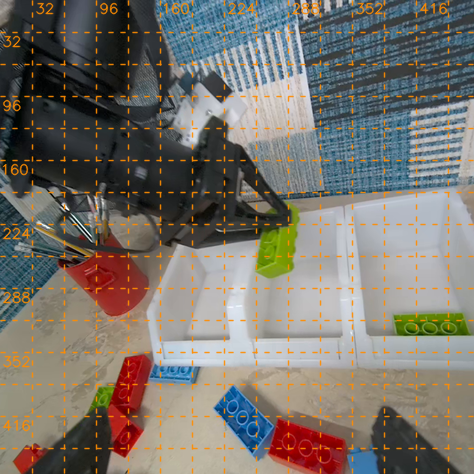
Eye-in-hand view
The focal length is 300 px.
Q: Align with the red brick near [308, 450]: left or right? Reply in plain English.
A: I'd say right.
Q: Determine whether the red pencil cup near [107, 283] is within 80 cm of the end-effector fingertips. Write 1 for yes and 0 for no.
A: 1
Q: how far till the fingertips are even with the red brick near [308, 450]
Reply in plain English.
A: The red brick near [308, 450]: 10.6 cm.
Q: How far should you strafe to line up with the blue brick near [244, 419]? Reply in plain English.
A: Around 0.4 cm to the right.
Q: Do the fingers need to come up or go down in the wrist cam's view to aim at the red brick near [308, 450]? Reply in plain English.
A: Go down to aim at the red brick near [308, 450].
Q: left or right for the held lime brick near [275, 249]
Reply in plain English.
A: Right, I think.
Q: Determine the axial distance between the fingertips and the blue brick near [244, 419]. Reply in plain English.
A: Looks like 14.5 cm.
